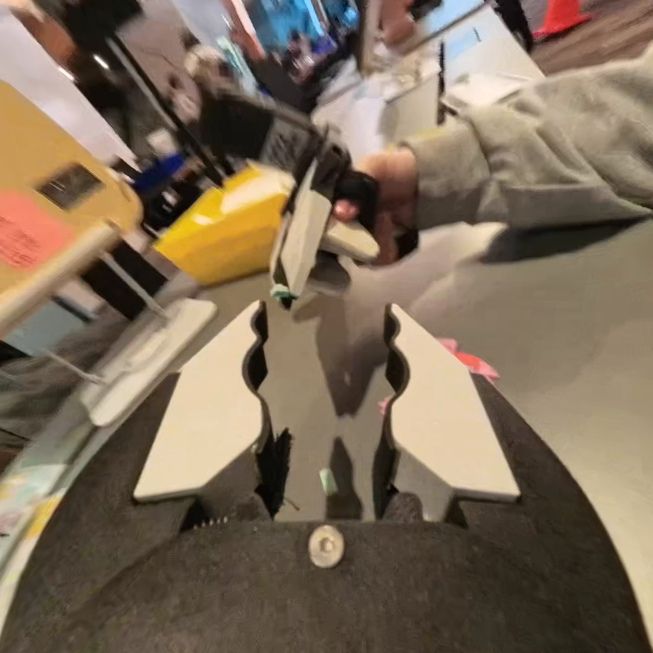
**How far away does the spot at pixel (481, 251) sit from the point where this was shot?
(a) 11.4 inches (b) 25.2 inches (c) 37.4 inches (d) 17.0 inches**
(a) 11.4 inches

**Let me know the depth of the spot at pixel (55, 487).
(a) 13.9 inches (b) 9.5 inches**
(a) 13.9 inches

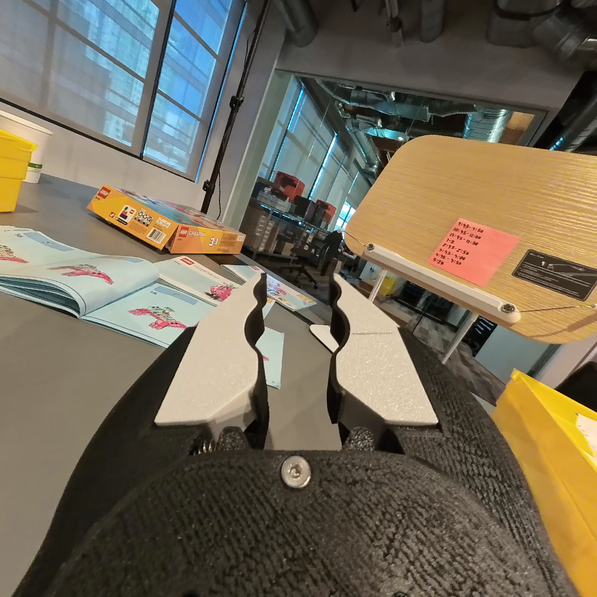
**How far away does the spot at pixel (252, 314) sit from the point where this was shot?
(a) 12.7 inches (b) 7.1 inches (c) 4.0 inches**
(c) 4.0 inches

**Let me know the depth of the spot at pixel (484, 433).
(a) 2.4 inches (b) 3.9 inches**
(a) 2.4 inches

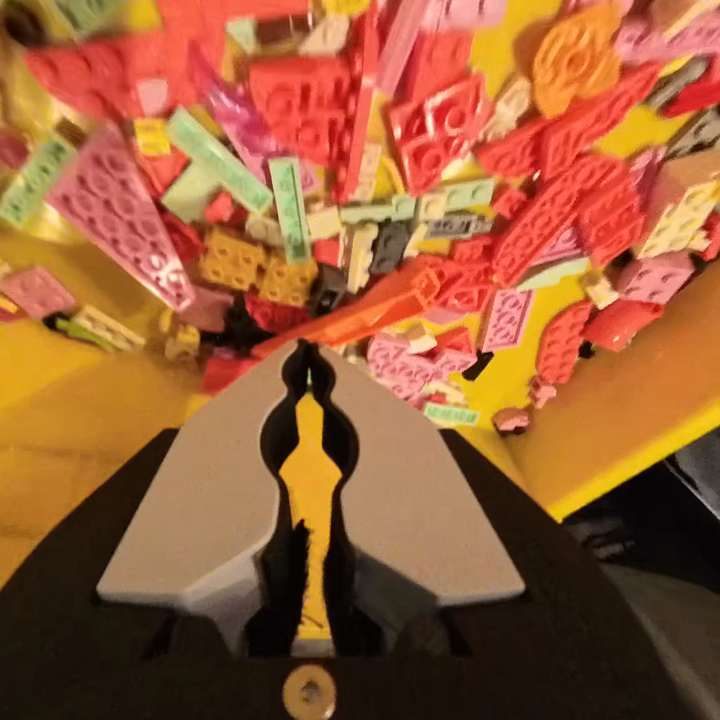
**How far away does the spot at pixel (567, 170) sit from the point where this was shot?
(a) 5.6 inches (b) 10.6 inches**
(a) 5.6 inches

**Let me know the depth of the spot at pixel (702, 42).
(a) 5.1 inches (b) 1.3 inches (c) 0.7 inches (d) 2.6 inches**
(a) 5.1 inches

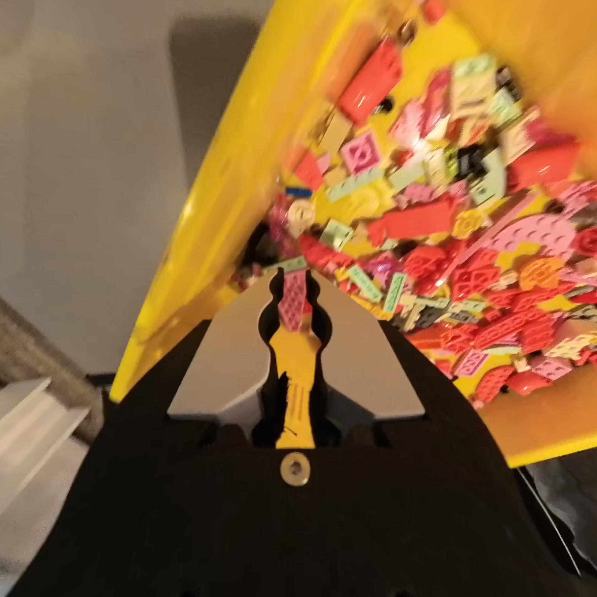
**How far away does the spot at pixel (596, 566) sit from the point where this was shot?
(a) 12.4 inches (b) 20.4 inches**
(a) 12.4 inches

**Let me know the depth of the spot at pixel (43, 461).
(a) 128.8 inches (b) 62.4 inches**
(b) 62.4 inches

